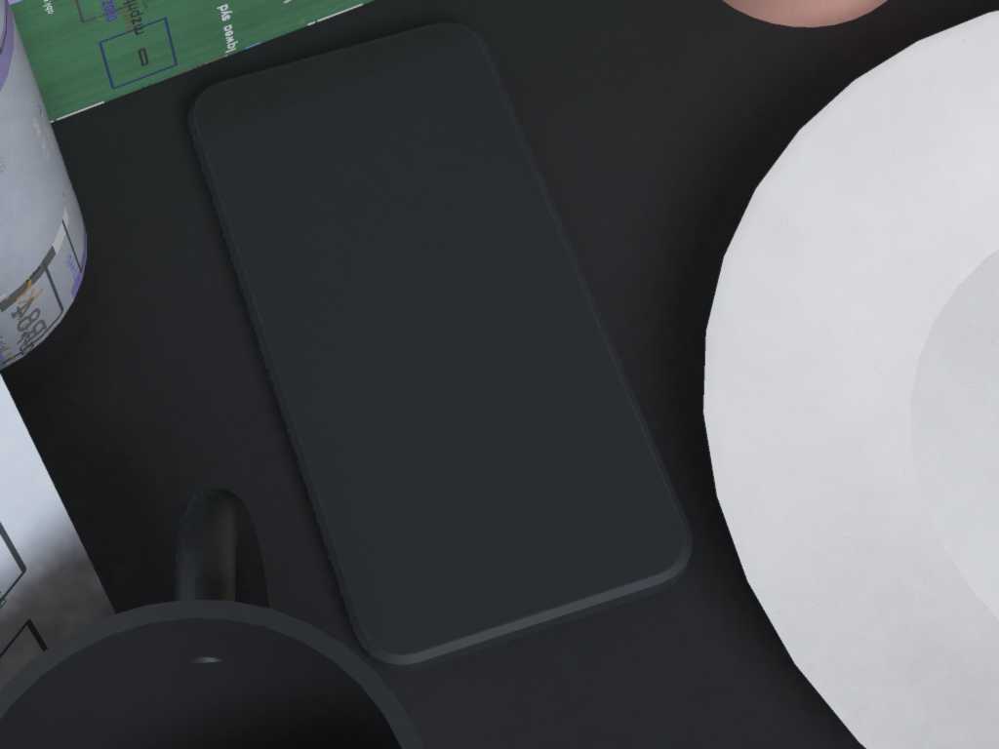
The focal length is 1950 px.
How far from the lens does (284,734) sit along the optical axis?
0.34 metres

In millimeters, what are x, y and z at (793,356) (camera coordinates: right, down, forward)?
(65, -4, 428)

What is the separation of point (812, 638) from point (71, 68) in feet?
0.71

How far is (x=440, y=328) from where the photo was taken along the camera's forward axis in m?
0.44

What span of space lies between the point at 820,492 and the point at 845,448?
0.01 m

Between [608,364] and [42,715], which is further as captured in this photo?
[608,364]

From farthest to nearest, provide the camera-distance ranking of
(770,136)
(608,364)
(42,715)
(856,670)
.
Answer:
1. (770,136)
2. (608,364)
3. (856,670)
4. (42,715)

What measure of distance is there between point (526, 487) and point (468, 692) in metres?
0.05

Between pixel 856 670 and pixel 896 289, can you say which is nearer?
pixel 856 670

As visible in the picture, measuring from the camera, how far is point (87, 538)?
0.42 m

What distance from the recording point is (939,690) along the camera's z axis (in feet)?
1.29

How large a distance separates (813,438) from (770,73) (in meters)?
0.11

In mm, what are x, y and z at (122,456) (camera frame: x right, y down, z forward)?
(-84, 18, 433)

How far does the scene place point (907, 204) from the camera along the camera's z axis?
1.479ft

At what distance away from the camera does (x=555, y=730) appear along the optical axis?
404 mm

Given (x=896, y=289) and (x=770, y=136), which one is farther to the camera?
(x=770, y=136)

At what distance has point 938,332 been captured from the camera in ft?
1.46

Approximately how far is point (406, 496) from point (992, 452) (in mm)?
130

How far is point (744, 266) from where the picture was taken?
0.43m

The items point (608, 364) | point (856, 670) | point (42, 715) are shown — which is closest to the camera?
point (42, 715)

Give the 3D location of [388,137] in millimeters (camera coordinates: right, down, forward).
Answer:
(-26, -56, 463)

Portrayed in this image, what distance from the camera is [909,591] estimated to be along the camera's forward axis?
40.9cm

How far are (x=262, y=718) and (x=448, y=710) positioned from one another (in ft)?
0.24
